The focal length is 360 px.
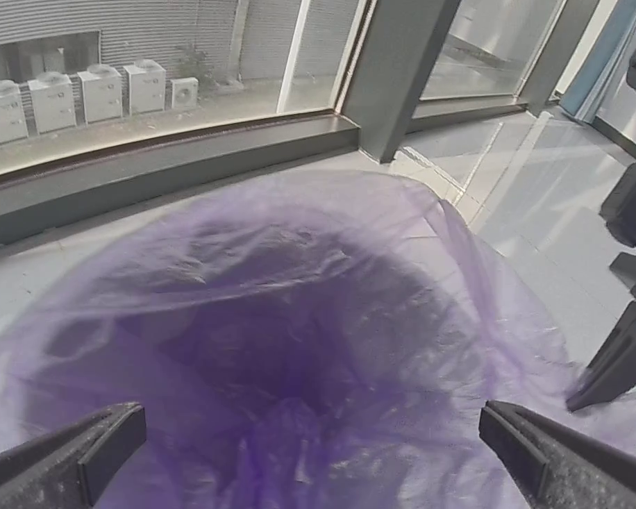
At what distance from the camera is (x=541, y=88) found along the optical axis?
5.462 ft

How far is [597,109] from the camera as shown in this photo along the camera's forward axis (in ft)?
6.919

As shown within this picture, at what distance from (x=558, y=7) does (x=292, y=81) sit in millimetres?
1682

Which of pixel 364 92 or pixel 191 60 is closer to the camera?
pixel 191 60

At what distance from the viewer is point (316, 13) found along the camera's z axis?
1.936 feet

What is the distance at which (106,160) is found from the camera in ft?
1.546

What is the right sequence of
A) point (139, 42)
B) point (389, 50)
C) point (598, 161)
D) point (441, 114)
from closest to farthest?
point (139, 42), point (389, 50), point (441, 114), point (598, 161)

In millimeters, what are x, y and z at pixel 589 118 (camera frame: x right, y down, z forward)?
(1979, -952, 2150)

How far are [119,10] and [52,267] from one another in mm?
342

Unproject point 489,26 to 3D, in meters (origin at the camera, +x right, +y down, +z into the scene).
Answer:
(0.609, -0.782, 1.053)

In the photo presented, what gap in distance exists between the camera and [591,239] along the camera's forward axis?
0.894 m

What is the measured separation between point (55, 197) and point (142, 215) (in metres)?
0.133

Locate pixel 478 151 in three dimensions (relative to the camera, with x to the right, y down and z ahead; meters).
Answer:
(0.509, -0.320, 1.060)

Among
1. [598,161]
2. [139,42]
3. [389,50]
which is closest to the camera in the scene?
[139,42]

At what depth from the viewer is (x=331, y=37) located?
0.655 meters

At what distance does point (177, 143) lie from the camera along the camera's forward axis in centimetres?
54.7

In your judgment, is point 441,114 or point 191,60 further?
point 441,114

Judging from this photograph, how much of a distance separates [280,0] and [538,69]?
1747 mm

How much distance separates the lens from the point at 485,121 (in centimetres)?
133.6

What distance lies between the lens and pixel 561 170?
1.226 m

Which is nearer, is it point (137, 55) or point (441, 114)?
point (137, 55)

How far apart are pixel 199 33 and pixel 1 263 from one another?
0.426m

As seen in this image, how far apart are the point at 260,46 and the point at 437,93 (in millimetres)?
771
